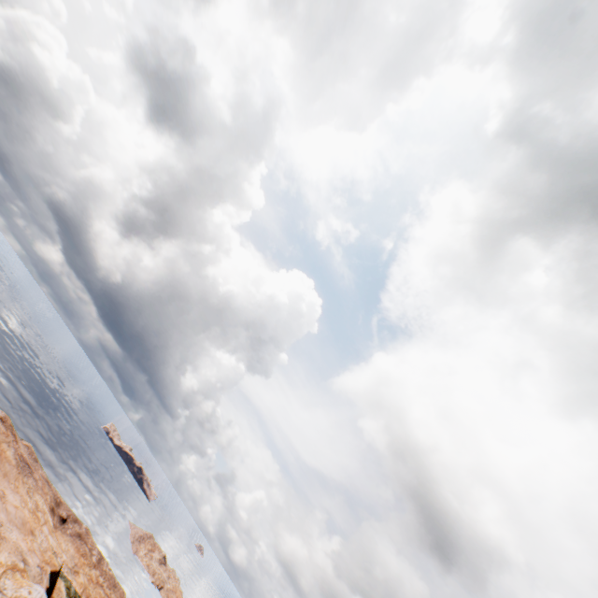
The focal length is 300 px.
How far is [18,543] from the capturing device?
2300 centimetres

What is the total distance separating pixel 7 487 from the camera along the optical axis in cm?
2559

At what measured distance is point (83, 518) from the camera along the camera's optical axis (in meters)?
67.4

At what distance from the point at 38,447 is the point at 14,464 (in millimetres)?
54527

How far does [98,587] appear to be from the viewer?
37.6 metres

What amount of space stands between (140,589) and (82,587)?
56.9 metres

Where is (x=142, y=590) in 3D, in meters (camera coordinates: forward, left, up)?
(74.12, 38.80, -72.39)

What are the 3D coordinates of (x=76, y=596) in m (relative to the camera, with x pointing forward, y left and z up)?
(32.25, 24.04, -32.10)

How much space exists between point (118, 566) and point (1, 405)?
45.2m

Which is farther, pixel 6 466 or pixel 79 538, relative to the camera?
pixel 79 538

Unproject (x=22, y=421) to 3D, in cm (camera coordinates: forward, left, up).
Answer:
(6769, 6251, -2782)

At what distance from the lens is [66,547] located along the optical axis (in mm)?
35312

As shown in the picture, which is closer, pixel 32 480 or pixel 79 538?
pixel 32 480

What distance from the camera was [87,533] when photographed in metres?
40.7

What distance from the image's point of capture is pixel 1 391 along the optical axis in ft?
218

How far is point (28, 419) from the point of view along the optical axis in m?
71.6

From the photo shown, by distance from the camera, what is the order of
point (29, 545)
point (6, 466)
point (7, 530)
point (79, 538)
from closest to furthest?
point (7, 530), point (29, 545), point (6, 466), point (79, 538)

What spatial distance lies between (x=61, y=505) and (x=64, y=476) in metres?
45.5

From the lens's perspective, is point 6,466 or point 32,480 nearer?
point 6,466

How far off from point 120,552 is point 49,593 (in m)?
68.0

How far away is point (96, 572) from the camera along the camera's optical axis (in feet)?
127

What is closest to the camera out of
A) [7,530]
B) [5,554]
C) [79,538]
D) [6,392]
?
[5,554]

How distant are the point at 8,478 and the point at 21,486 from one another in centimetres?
234
